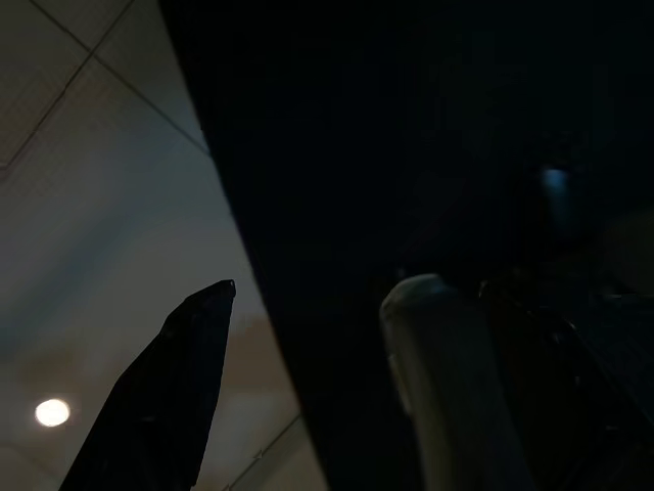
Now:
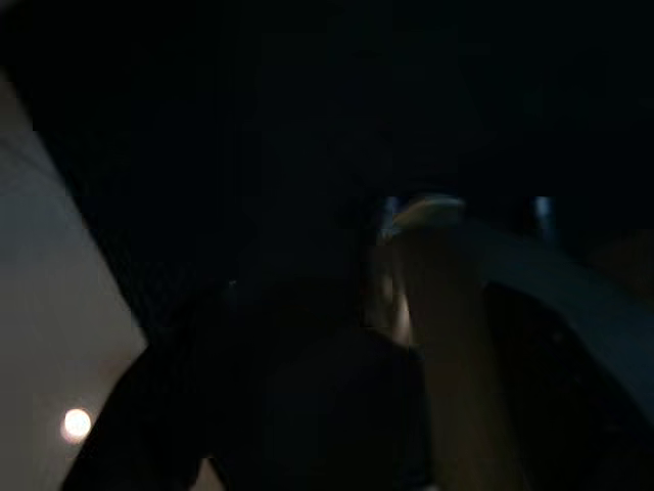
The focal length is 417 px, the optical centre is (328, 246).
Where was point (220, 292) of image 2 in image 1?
on the gripper
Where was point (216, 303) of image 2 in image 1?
on the gripper
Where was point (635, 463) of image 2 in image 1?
on the gripper
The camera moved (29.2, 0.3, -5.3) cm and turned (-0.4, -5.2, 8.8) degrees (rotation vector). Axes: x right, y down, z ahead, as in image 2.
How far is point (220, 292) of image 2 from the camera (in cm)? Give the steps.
In image 1: it moves with the camera, so can't triangulate
Estimated depth: about 10.8 cm
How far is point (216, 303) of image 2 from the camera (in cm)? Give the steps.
In image 1: it moves with the camera, so can't triangulate
Estimated depth: about 10.2 cm
